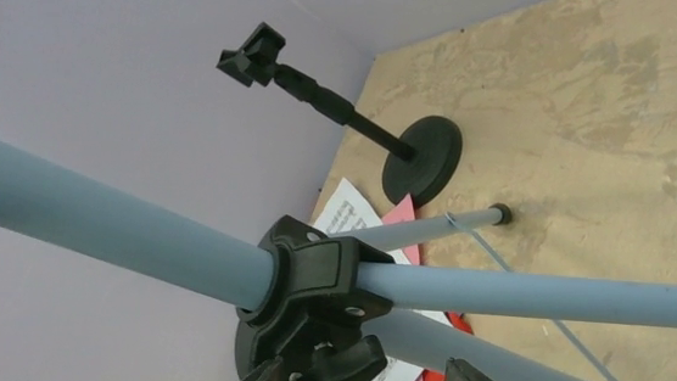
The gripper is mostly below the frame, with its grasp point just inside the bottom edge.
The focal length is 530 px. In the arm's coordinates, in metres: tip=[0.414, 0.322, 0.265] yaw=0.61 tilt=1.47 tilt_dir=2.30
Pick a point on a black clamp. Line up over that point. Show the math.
Black clamp: pixel (301, 329)
Going straight down, the gripper lands at: (365, 375)
Error right in the picture ≈ -0.009 m
Error up in the picture ≈ 0.013 m
Picture right, in the arm's axes = (cos(yaw), sin(yaw)) = (cos(0.61), sin(0.61)) = (0.820, 0.573)
Picture up, in the arm's axes = (-sin(yaw), cos(yaw)) = (-0.573, 0.820)
Move = error right × picture right + error up × picture up = -0.009 × (0.820, 0.573) + 0.013 × (-0.573, 0.820) = (-0.015, 0.006) m
Goal = tip + move = (0.414, 0.322) + (-0.015, 0.006) = (0.399, 0.328) m
Length of the move = √((-0.015)² + 0.006²) = 0.016 m
Lined up already (within 0.02 m)? 0.016 < 0.02, so yes
